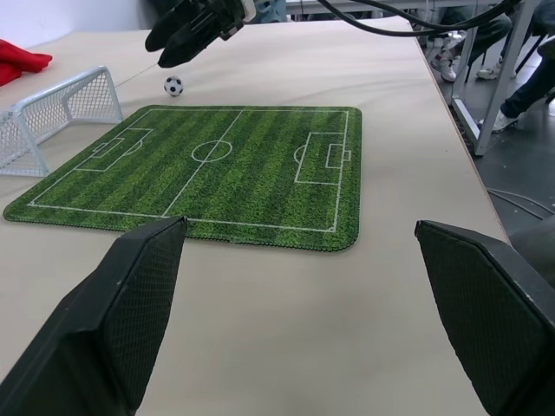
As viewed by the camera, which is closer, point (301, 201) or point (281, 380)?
point (281, 380)

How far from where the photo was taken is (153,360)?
75mm

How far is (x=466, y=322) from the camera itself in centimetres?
7.6

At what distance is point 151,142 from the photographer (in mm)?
298

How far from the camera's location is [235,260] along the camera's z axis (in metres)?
0.180

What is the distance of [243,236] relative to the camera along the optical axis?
191 mm

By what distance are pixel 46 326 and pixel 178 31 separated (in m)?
0.363

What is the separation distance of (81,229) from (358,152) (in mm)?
195

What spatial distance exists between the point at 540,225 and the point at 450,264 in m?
0.415

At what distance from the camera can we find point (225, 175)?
24.4 cm

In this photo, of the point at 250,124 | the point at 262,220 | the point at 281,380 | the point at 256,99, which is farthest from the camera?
the point at 256,99

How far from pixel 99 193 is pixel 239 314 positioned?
0.486 ft

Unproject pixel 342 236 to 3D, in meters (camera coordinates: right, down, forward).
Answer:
(0.035, 0.015, 0.184)

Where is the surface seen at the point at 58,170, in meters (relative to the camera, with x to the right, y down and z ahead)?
(-0.174, -0.031, 0.271)

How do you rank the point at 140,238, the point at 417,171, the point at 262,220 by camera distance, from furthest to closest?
the point at 417,171 > the point at 262,220 > the point at 140,238

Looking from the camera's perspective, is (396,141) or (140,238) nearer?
(140,238)

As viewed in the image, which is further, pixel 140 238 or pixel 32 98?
pixel 32 98

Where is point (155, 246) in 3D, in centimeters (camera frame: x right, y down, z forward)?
(-2.8, 0.9, 7.8)

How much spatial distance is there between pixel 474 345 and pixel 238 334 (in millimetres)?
95

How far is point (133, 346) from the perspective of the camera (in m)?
0.066

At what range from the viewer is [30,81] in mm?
512

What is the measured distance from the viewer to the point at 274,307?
0.154m

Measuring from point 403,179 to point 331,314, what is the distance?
117 mm
